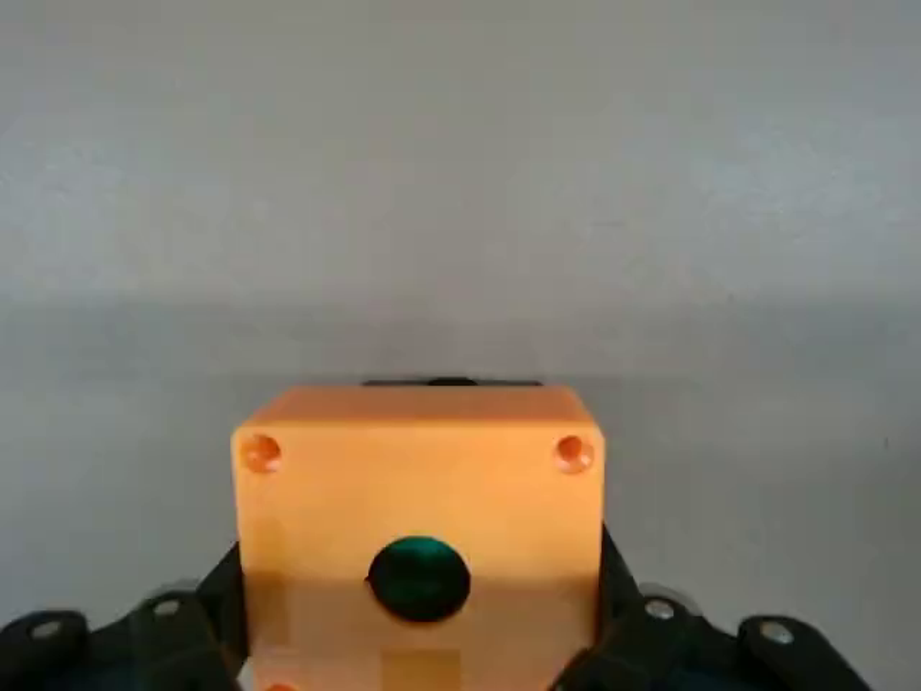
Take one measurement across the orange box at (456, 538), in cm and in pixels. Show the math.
Actual span ≈ 7.5 cm
Endpoints: (241, 538), (600, 538)
Span in pixels = 600 - 241 = 359 px
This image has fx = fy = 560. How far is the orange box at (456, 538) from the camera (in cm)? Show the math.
Distance = focal length * actual span / span in pixels = 560 * 7.5 / 359 = 11.7 cm
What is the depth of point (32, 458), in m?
0.21
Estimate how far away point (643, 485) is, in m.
0.21
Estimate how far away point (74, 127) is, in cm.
19.2
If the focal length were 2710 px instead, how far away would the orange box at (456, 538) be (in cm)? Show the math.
Distance = focal length * actual span / span in pixels = 2710 * 7.5 / 359 = 56.6 cm
